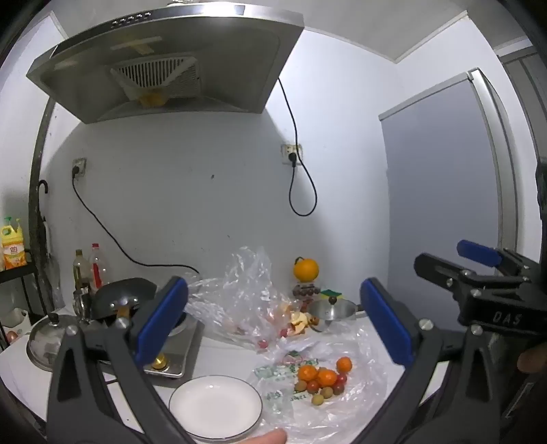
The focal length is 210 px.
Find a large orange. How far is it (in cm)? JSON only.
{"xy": [306, 268], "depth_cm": 74.7}
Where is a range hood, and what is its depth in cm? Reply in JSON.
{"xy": [215, 56], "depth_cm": 48.4}
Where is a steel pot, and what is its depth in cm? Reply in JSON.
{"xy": [335, 309], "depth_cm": 64.3}
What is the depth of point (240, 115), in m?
0.819
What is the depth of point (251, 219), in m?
0.830
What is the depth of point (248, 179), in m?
0.828
